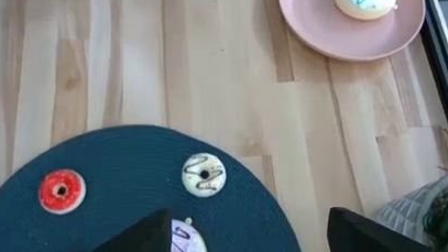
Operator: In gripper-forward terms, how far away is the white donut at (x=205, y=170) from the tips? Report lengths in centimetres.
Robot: 28.1 centimetres
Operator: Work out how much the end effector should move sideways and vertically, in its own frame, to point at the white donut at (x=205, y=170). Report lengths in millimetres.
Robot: left: 31 millimetres, down: 90 millimetres
